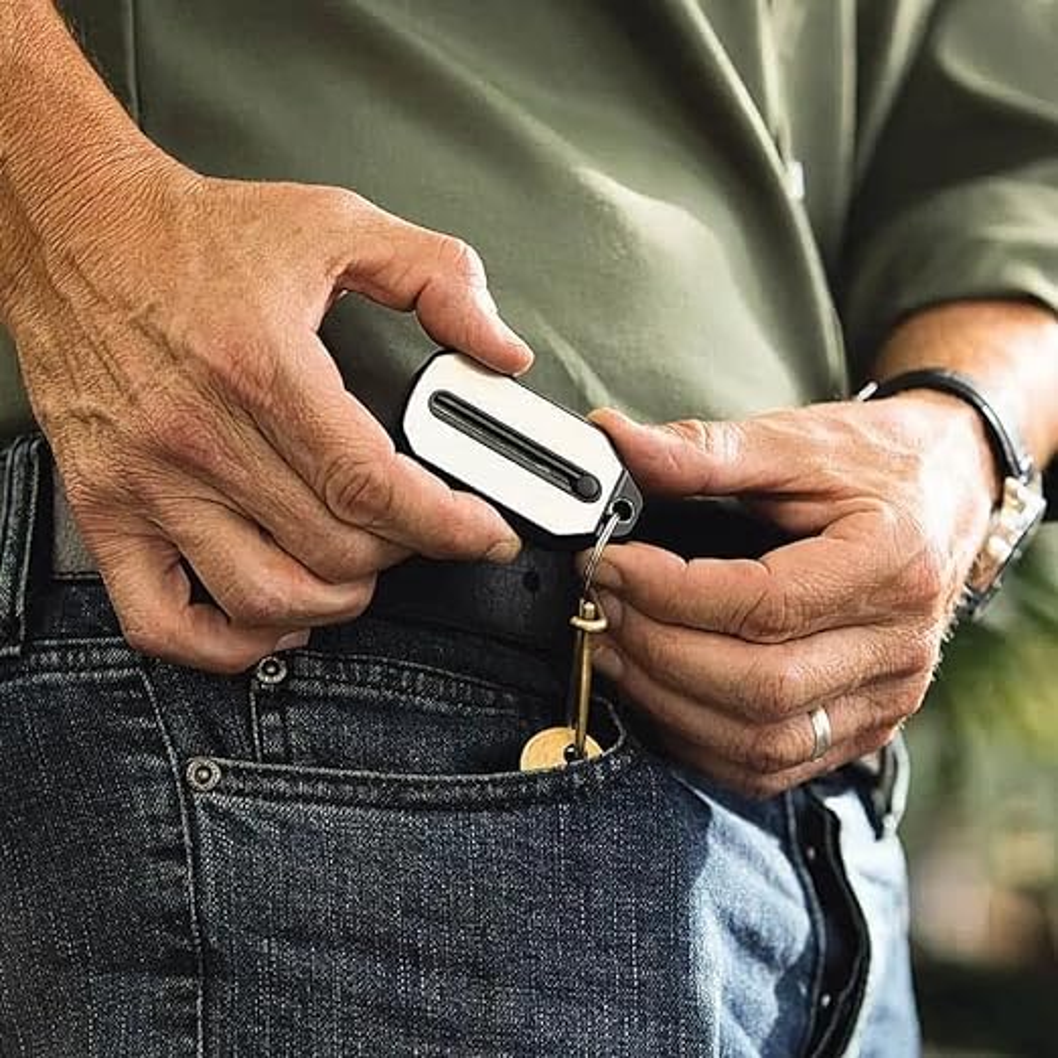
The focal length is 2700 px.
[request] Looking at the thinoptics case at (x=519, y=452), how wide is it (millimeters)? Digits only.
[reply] 33
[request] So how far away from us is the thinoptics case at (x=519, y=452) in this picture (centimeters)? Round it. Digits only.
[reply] 77
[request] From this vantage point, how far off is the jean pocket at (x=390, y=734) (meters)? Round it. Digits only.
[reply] 0.80
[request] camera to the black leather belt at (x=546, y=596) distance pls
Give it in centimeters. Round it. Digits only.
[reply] 83
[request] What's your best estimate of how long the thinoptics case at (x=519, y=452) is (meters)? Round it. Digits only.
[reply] 0.07
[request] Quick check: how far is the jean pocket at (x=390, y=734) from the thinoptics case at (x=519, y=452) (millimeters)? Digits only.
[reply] 95
